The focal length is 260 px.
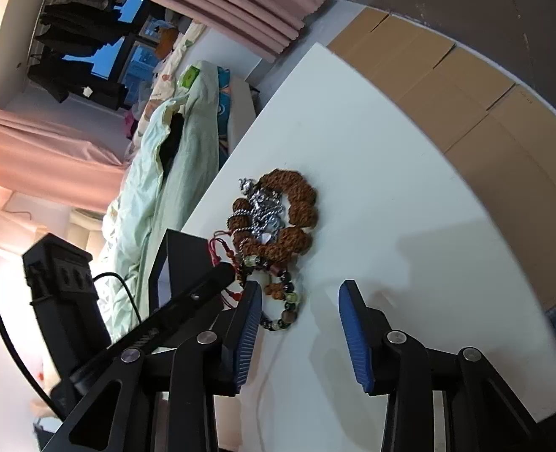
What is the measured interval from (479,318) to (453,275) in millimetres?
23

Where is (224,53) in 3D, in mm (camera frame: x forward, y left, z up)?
(1422, 375, 1128)

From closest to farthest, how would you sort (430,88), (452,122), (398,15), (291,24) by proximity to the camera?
(452,122) < (430,88) < (398,15) < (291,24)

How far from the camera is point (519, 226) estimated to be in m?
0.34

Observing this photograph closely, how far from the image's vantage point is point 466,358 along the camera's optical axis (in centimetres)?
5.7

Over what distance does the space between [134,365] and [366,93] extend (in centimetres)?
20.4

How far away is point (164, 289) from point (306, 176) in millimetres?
279

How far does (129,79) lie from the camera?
2.12 metres

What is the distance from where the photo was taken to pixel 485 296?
0.08 metres

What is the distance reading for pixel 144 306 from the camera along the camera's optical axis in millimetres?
656

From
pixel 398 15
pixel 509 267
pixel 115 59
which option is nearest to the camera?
pixel 509 267

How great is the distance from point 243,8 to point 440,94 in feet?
3.98

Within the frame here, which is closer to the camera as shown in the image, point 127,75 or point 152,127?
point 152,127

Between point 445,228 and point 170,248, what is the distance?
27.9 cm

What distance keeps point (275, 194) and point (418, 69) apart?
74.1 cm

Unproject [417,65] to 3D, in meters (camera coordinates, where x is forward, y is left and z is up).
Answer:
(0.619, -0.431, 0.508)

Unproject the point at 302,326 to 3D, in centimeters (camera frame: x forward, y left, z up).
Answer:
(16.6, -1.5, -6.8)

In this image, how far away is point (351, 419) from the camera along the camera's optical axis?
0.11 meters

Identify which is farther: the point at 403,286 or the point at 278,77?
the point at 278,77

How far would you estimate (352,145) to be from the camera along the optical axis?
16.7cm

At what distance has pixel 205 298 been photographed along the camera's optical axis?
0.590 feet

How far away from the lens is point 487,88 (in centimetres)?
42.1

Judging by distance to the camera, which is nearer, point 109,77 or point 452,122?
point 452,122
